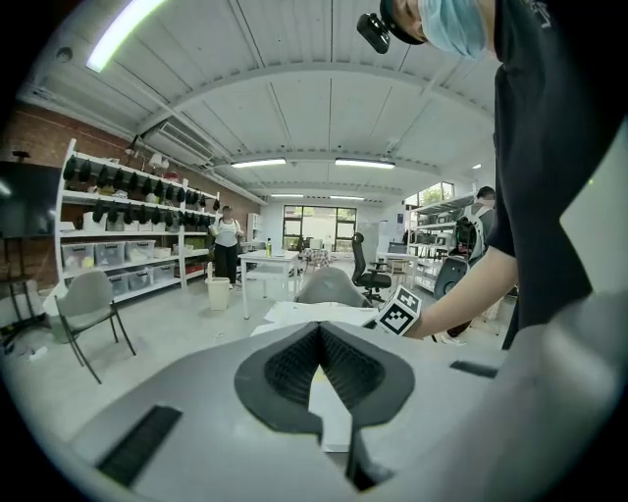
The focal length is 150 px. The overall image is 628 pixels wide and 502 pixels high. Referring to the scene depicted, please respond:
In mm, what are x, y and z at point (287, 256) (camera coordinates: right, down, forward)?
(-343, 86, 1764)

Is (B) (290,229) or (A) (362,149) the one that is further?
(B) (290,229)

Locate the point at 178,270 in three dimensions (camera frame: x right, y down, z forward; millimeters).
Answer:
(-2648, 404, 2236)

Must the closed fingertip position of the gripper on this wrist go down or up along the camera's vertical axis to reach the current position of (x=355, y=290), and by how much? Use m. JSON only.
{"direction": "down", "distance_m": 0.258}

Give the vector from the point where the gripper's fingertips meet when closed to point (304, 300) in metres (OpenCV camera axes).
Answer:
(-0.084, 0.307, 0.892)

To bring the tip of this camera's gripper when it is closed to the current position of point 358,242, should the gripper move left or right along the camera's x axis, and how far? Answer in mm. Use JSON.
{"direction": "right", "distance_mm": 649}

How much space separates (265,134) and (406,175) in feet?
12.132

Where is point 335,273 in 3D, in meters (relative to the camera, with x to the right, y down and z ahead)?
(0.156, 0.190, 1.163)

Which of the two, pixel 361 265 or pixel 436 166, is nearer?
pixel 361 265

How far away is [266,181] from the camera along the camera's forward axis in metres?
4.806

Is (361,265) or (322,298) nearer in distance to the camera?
(322,298)

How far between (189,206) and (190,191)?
302 mm

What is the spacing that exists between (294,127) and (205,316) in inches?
128.86

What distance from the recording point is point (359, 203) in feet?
16.131

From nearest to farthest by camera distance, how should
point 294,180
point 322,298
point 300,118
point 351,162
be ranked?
point 322,298, point 300,118, point 351,162, point 294,180

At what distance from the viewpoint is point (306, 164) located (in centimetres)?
356.8

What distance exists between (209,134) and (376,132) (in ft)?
10.304

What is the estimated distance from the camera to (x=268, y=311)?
1.960 metres

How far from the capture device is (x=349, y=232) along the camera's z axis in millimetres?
4872

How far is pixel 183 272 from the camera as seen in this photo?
89.12 inches

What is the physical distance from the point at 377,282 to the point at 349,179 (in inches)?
142.35

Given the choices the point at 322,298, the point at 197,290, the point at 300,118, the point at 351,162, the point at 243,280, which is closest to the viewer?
the point at 322,298

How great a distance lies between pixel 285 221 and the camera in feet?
16.457

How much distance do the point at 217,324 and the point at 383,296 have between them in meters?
2.727

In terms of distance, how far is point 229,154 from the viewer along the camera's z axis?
8.992 ft

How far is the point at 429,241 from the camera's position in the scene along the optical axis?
9.392 ft

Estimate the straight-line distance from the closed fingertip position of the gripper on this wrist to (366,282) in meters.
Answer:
2.133
